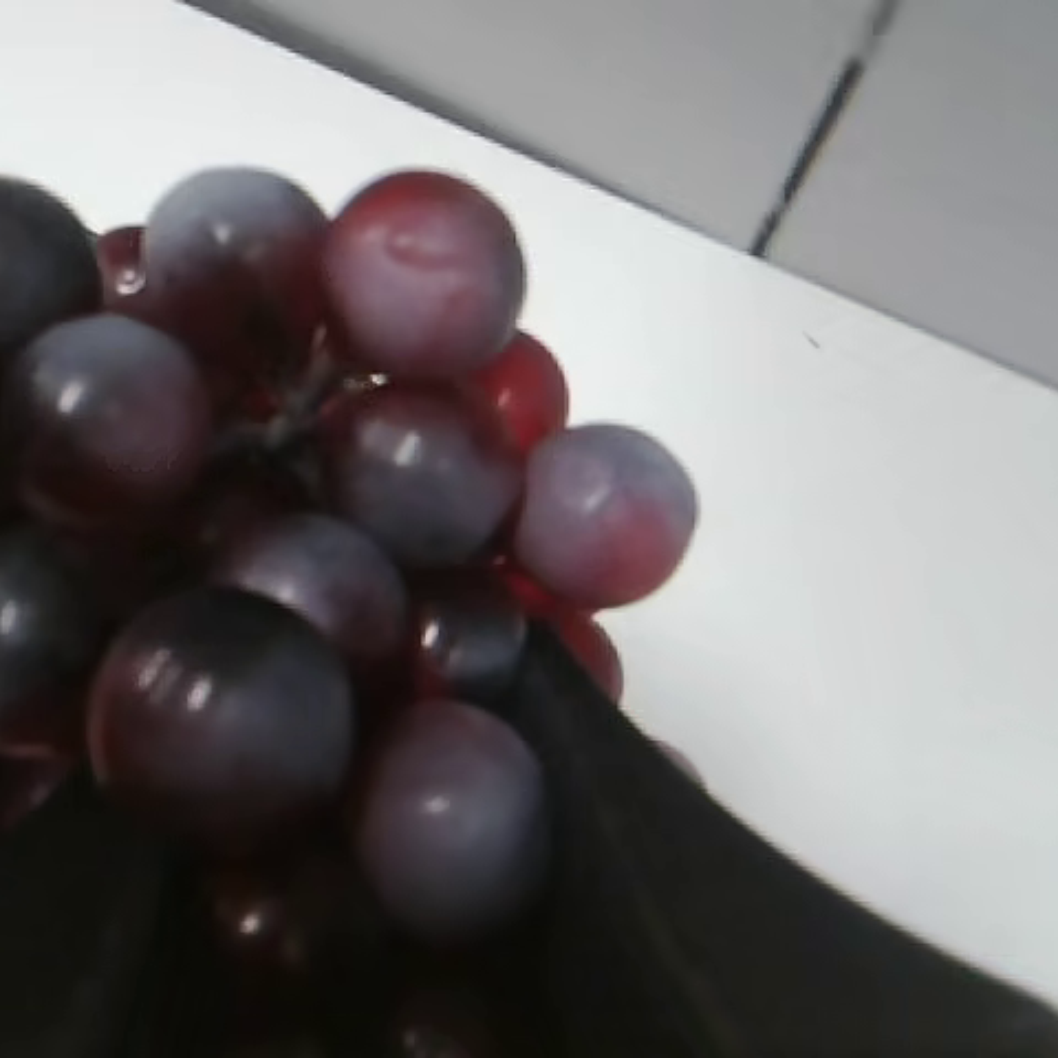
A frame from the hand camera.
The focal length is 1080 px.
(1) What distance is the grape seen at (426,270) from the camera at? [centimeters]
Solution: 9.9
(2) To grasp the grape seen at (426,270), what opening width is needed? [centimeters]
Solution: 1.9
